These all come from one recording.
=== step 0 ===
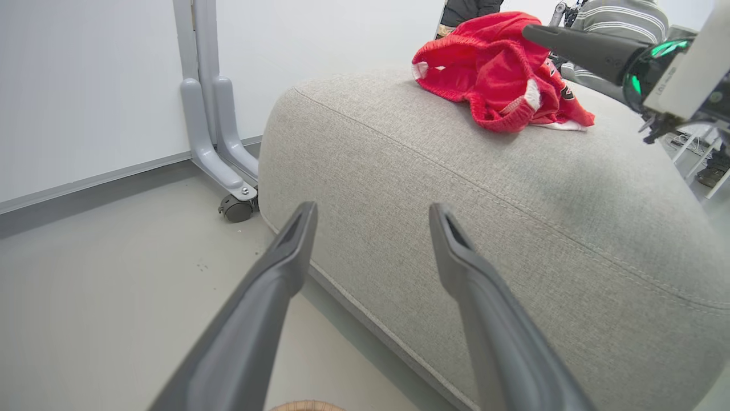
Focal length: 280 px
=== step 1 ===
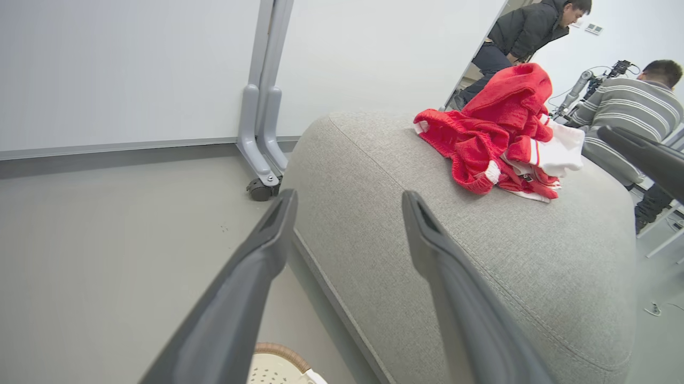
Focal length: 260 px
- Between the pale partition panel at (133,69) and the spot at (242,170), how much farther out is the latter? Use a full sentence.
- The front-to-back separation from the pale partition panel at (133,69) back to the spot at (242,170) is 0.250 metres.
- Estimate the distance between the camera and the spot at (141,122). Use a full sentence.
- The camera is separated from the spot at (141,122) by 0.567 metres.
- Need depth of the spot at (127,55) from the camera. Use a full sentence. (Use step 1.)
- The spot at (127,55) has a depth from the camera of 0.478 metres.
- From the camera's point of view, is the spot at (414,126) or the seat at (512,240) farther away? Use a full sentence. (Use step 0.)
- Between the seat at (512,240) and the spot at (414,126), the object deeper in the scene is the spot at (414,126).
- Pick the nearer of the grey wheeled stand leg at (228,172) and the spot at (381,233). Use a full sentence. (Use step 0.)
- Of the grey wheeled stand leg at (228,172) and the spot at (381,233), the camera is closer to the spot at (381,233).
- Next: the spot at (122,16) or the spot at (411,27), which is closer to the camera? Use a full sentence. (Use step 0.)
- Between the spot at (122,16) and the spot at (411,27), the one closer to the camera is the spot at (122,16).
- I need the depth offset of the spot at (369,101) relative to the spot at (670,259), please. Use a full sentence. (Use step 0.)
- How much farther the spot at (369,101) is than the spot at (670,259) from the camera: 0.122 metres.
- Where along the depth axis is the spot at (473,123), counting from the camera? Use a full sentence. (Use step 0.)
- The estimated depth of the spot at (473,123) from the camera is 0.300 metres.
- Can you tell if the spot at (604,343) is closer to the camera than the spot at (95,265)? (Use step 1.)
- yes
